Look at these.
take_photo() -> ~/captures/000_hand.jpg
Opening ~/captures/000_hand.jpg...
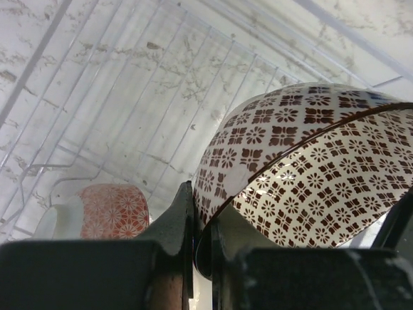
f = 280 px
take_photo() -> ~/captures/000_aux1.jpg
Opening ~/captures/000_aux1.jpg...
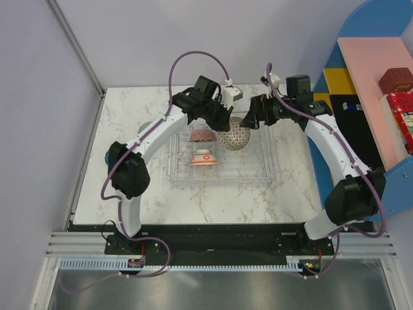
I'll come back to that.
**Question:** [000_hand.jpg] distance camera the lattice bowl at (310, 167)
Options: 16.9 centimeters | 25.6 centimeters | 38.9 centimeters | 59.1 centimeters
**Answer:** 16.9 centimeters

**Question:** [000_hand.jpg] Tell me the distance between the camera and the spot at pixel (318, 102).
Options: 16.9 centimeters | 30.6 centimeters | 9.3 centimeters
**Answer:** 9.3 centimeters

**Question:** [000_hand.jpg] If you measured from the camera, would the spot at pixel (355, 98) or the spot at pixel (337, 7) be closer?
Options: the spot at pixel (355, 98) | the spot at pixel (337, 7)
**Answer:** the spot at pixel (355, 98)

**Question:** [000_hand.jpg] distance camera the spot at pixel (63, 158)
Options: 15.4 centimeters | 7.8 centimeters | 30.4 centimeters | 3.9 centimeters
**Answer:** 30.4 centimeters

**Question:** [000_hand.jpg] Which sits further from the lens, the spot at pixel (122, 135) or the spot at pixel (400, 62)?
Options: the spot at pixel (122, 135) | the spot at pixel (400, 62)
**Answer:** the spot at pixel (400, 62)

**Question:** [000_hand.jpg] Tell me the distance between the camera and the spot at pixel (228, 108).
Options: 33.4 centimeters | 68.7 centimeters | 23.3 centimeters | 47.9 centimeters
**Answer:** 33.4 centimeters

